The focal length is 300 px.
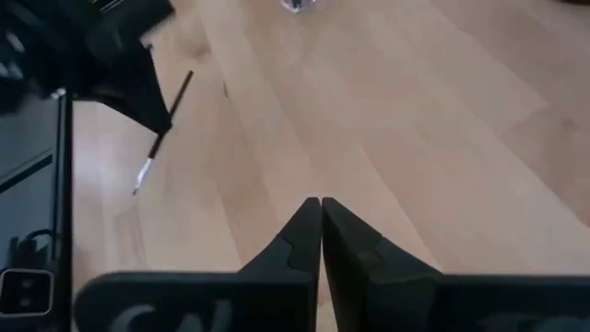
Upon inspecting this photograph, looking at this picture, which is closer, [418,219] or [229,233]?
[418,219]

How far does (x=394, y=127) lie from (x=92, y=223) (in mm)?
338

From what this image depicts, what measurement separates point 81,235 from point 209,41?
0.286 meters

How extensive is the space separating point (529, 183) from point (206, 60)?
365mm

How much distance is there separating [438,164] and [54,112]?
52.8 centimetres

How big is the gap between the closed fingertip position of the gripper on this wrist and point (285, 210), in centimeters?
15.8

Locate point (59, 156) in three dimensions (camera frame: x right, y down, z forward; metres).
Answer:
(-0.317, -0.014, 0.400)

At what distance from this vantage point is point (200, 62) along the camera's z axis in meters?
0.391

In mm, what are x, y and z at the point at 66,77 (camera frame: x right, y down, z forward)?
(-176, -70, 230)

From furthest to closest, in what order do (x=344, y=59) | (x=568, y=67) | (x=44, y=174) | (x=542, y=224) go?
(x=44, y=174) > (x=344, y=59) > (x=568, y=67) > (x=542, y=224)

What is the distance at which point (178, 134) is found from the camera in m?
0.349

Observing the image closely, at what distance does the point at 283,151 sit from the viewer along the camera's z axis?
0.959 ft

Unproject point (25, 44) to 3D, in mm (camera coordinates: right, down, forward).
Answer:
(-188, -85, 207)

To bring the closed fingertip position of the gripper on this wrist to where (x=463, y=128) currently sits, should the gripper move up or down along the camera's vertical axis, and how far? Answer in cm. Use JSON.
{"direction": "up", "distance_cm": 5.0}

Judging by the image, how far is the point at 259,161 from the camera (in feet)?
0.971

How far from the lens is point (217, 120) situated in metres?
0.338

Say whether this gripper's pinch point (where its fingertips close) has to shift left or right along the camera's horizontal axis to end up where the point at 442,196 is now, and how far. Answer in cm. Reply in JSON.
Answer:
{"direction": "right", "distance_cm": 10.1}

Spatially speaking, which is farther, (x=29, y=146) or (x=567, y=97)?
(x=29, y=146)

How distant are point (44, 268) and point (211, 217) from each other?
0.616 feet

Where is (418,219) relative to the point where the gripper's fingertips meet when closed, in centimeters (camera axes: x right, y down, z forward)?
(8.2, 2.1, 11.4)

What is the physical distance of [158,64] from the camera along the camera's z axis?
0.420 m

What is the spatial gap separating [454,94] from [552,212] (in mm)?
116

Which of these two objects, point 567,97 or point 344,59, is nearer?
point 567,97

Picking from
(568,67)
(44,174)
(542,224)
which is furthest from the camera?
(44,174)

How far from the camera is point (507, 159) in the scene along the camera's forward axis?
22.0 centimetres

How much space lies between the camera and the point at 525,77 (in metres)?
0.243

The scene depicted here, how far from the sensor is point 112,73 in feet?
0.753
